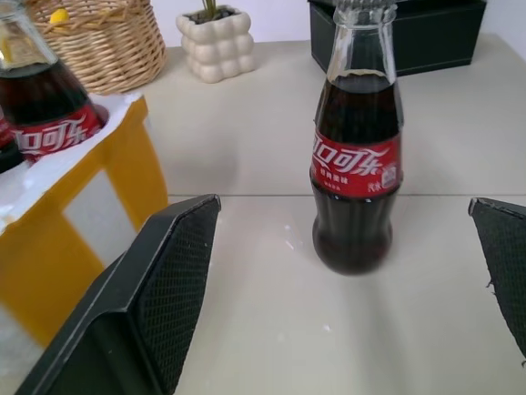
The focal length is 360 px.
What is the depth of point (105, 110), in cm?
24.0
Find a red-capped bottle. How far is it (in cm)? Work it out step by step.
Position in the image: (357, 161)
Endpoints: (316, 125), (401, 127)
Span in the image = √((401 - 316)² + (127 - 125)²) = 85 px
Real span ≈ 5.0 cm
Distance = focal length · real span / span in the image = 360 · 5.0 / 85 = 21.2 cm
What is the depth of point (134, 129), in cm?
24.4
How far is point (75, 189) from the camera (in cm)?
19.6
